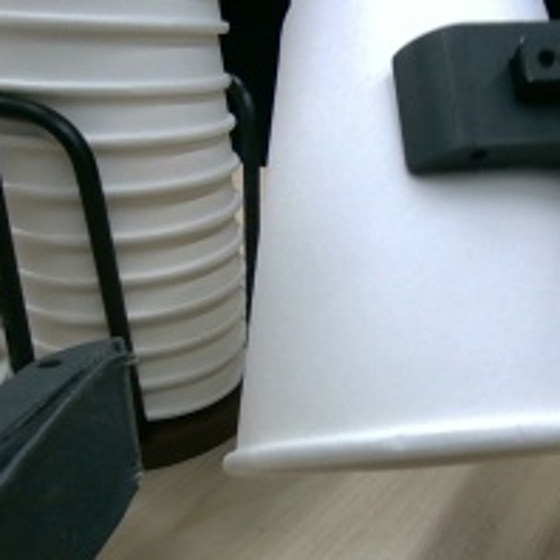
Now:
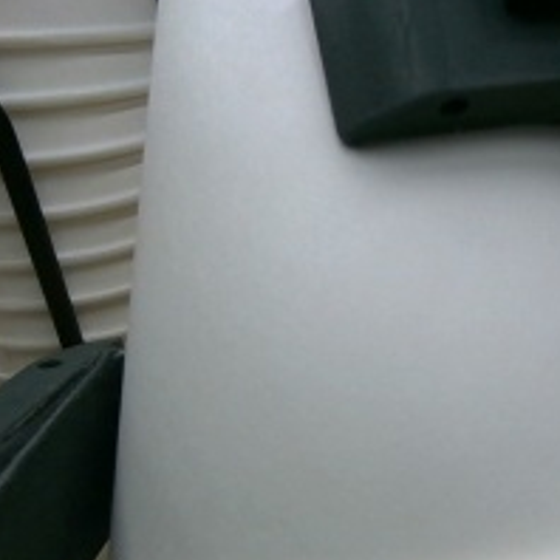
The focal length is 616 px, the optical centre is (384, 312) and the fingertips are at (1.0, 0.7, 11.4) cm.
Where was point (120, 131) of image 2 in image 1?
[185, 169]
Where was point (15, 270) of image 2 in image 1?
[83, 287]
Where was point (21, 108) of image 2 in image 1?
[104, 148]
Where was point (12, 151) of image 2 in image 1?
[94, 184]
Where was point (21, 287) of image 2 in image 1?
[86, 301]
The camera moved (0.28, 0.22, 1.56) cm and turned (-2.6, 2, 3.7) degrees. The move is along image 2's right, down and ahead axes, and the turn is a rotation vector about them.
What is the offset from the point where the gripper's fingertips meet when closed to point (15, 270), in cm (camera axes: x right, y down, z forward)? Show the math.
In image 1: (83, 287)
Lens distortion: small
Without the rotation = (83, 287) rotated by (2.6, -2, -3.7) degrees = (53, 279)
Shift in x = 53 − 15 = 38 px
Pixels from centre = 53 − 384 = -331 px
Depth = (focal length × move right − pixels from centre × move ahead) / shift = (616 × 0.28 − (-331) × 1.56) / 38 = (172.48 − (-516.36)) / 38 = 688.84 / 38 = 18.1 cm
Right of the camera = (x − centre x) × depth / focal length = (15 − 384) × 18.1 / 616 = -10.8 cm
Down from the camera = (y − centre y) × depth / focal length = (270 − 312) × 18.1 / 616 = -1.2 cm
From the fingertips = (right, down, depth) − fingertips = (-10.8, -1.2, 18.1) − (1.0, 0.7, 11.4) = (-11.8, -1.9, 6.7) cm
Between the fingers? no
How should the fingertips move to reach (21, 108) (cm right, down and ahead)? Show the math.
In image 1: (104, 148)
Lens distortion: small
Without the rotation = (104, 148) rotated by (2.6, -2, -3.7) degrees = (63, 134)
Shift in x = 63 − 21 = 42 px
Pixels from centre = 63 − 384 = -321 px
Depth = (focal length × move right − pixels from centre × move ahead) / shift = (616 × 0.28 − (-321) × 1.56) / 42 = (172.48 − (-500.76)) / 42 = 673.24 / 42 = 16.0 cm
Right of the camera = (x − centre x) × depth / focal length = (21 − 384) × 16.0 / 616 = -9.4 cm
Down from the camera = (y − centre y) × depth / focal length = (108 − 312) × 16.0 / 616 = -5.3 cm
From the fingertips = (right, down, depth) − fingertips = (-9.4, -5.3, 16.0) − (1.0, 0.7, 11.4) = (-10.4, -6.0, 4.6) cm
Between the fingers? no
